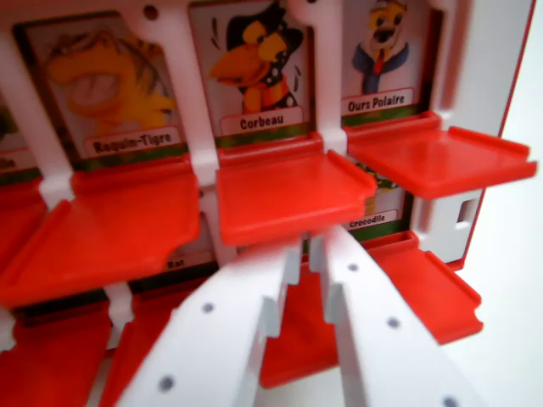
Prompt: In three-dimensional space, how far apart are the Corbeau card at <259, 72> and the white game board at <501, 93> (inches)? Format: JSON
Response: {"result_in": 2.4}

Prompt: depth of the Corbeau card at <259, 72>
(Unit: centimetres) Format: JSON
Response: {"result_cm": 6.8}

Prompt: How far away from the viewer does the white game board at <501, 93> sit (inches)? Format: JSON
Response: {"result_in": 2.9}

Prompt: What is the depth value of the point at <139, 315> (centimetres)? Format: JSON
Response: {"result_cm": 8.2}

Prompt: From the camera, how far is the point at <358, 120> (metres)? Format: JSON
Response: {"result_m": 0.079}

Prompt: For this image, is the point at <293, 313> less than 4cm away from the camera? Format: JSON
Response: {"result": false}

